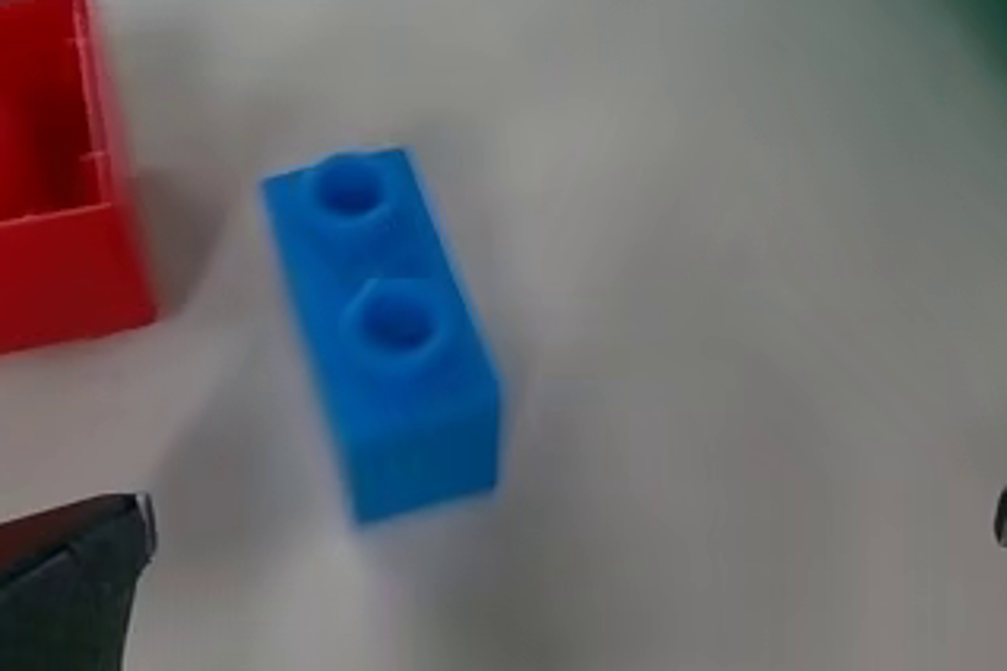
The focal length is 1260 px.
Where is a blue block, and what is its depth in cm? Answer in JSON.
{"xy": [403, 375], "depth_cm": 11.2}
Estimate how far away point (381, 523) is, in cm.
12.8
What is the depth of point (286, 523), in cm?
12.7
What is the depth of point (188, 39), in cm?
15.8
